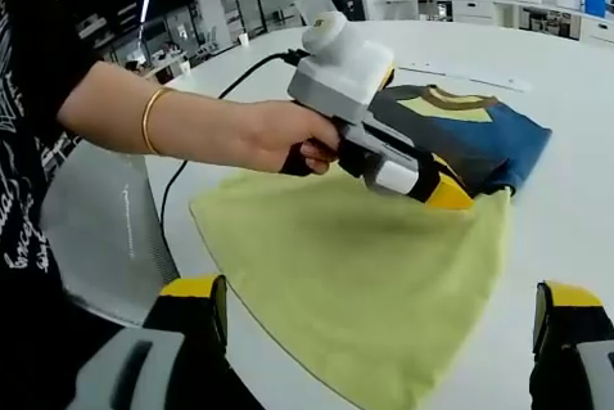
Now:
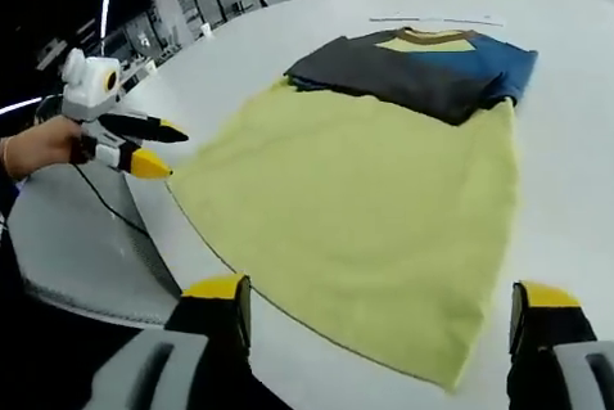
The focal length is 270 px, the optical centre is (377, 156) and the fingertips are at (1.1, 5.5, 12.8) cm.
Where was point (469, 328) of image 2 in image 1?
[421, 388]
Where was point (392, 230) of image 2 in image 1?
[378, 297]
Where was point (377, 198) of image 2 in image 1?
[371, 265]
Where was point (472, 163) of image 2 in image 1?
[459, 249]
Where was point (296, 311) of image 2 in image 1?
[286, 343]
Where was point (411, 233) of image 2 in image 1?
[393, 303]
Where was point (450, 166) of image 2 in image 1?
[439, 247]
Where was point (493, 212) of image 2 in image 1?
[465, 301]
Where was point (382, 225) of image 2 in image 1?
[370, 290]
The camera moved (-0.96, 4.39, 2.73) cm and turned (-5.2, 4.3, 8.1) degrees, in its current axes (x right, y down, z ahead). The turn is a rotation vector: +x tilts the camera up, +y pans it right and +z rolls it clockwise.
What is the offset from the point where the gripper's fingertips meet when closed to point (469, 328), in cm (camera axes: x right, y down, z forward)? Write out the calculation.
Same point in image 1: (421, 388)
Lens distortion: too large to triangulate
Estimated depth ≈ 11.5 cm
Right of the camera ≈ 4.8 cm
Down from the camera ≈ 9.0 cm
Offset = (right, down, depth) - fingertips = (4.8, 9.0, 11.5) - (1.1, 5.5, 12.8) = (3.7, 3.5, -1.3) cm
Between the fingers? no
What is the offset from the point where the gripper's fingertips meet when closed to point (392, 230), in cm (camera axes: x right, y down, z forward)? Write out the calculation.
Same point in image 1: (378, 297)
Lens distortion: too large to triangulate
Estimated depth ≈ 17.1 cm
Right of the camera = (x - centre x) * depth / focal length = (392 - 377) * 17.1 / 270 = 0.9 cm
Down from the camera = (y - centre y) * depth / focal length = (230 - 156) * 17.1 / 270 = 4.7 cm
Offset = (right, down, depth) - fingertips = (0.9, 4.7, 17.1) - (1.1, 5.5, 12.8) = (-0.2, -0.8, 4.3) cm
Between the fingers? no
